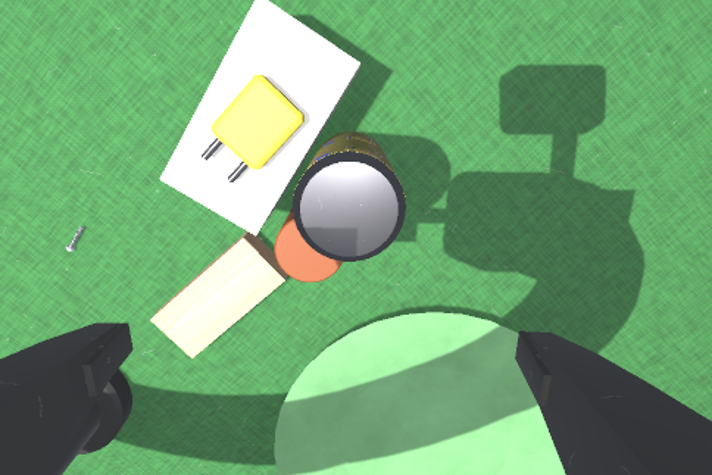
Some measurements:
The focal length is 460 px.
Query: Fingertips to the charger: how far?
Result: 0.160 metres
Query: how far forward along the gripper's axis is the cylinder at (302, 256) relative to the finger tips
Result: 0.157 metres
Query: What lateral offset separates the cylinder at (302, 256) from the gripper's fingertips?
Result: left: 0.028 metres
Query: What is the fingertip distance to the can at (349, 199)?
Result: 0.096 metres
